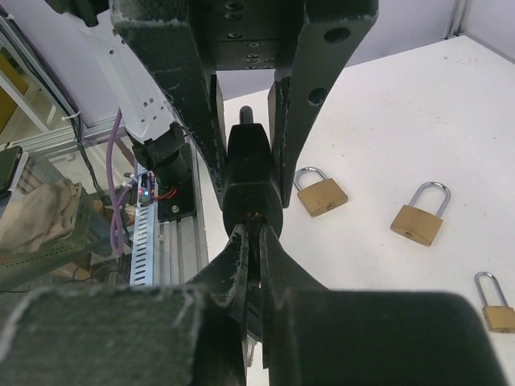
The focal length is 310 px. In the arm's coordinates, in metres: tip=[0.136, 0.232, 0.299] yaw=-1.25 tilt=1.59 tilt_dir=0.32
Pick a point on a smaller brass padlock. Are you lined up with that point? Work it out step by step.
Smaller brass padlock: at (500, 317)
Where the gripper would land if it went straight down: (255, 232)
Gap right in the image: about 0.225 m
Gap up in the image: about 0.042 m (as if seen from straight overhead; perspective puts the point's pixel below the landing spot)
Image right, in the arm's axes = (cos(yaw), sin(yaw)) = (cos(-1.25), sin(-1.25)) = (0.315, -0.949)
Image up, in the arm's axes = (-sin(yaw), cos(yaw)) = (0.949, 0.315)
Move = gap right * image right + gap up * image up = 0.225 * (0.315, -0.949) + 0.042 * (0.949, 0.315) = (0.111, -0.200) m
New position = tip + move = (0.136, 0.232) + (0.111, -0.200) = (0.247, 0.032) m
Length of the move = sqrt(0.111^2 + (-0.200)^2) = 0.229 m
Lined up (within 0.02 m)? 0.229 >= 0.02, so no
